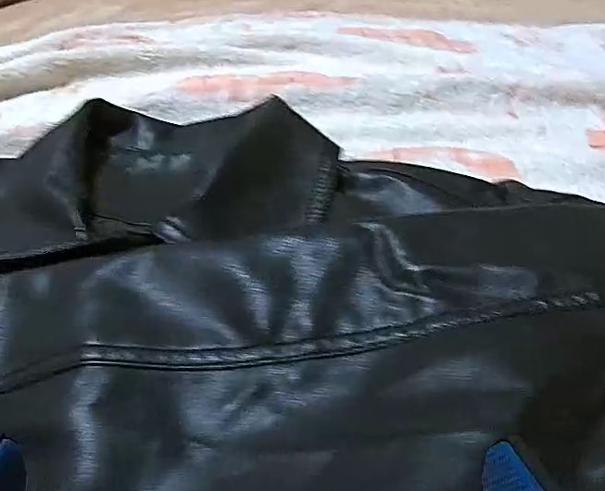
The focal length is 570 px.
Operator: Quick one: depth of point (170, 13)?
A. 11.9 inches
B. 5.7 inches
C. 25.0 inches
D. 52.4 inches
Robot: C
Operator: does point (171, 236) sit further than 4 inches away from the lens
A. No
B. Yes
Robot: B
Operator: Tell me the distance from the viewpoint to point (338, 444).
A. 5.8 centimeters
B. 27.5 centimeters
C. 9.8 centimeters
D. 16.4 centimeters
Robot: D
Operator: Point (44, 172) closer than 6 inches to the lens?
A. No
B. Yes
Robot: A
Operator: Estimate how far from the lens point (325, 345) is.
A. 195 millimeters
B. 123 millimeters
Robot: A
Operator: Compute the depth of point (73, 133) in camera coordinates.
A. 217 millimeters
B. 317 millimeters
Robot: B
